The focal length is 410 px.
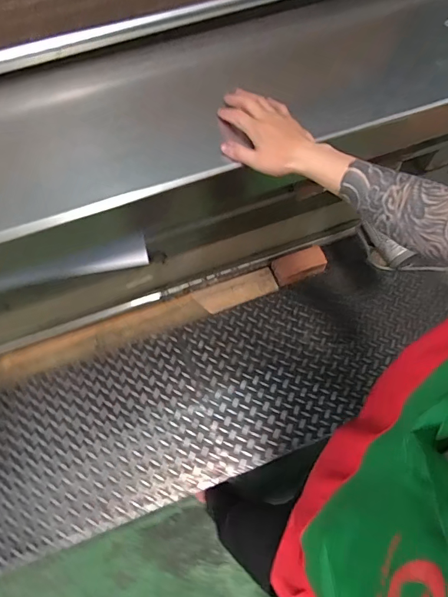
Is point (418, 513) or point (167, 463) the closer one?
point (418, 513)

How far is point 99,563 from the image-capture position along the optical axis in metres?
1.397

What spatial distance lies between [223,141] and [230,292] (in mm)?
720

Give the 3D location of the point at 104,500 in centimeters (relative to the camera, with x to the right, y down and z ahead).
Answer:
(-33.1, 56.1, 114.3)

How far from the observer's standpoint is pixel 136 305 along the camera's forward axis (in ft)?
4.347

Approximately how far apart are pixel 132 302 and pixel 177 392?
1.066 ft

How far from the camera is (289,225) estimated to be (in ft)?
4.476

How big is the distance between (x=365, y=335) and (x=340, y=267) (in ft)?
0.786

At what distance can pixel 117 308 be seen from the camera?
130.9cm

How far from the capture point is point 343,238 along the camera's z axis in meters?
1.386

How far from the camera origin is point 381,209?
0.576 meters

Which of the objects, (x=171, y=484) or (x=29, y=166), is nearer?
(x=29, y=166)

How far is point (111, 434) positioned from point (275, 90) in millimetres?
1004

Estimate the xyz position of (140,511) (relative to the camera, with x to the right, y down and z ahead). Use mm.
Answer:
(-232, 591, 1140)

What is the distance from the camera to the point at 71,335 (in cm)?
128.0

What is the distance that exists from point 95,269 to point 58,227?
0.559 feet

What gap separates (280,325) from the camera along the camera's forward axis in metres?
1.342

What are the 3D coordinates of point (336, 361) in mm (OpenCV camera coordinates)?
(355, 198, 1304)

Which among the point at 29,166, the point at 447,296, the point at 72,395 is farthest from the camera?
the point at 447,296

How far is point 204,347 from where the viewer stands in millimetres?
1306

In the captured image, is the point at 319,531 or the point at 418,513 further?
the point at 319,531

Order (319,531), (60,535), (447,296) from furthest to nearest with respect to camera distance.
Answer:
(447,296)
(60,535)
(319,531)

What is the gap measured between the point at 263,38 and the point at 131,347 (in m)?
0.907
